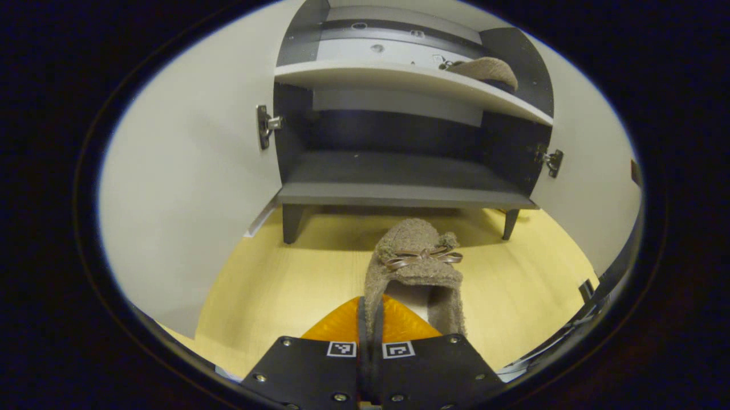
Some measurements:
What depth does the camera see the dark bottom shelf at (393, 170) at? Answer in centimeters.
It's 28.2cm away.
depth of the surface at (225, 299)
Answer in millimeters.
It's 176mm away.
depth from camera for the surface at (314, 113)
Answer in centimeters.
Maybe 33.0cm.
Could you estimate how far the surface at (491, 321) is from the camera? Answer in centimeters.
Depth: 15.8cm.
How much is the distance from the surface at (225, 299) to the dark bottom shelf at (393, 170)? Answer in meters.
Just about 0.353m.
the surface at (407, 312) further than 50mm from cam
Yes
